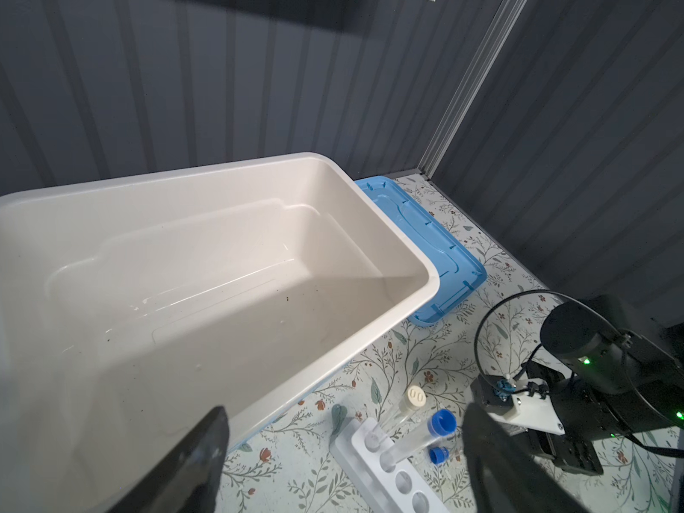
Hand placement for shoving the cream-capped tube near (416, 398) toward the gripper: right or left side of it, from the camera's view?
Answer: Right
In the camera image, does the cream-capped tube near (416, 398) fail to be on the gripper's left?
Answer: Yes
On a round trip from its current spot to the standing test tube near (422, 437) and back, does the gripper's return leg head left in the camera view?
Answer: Yes
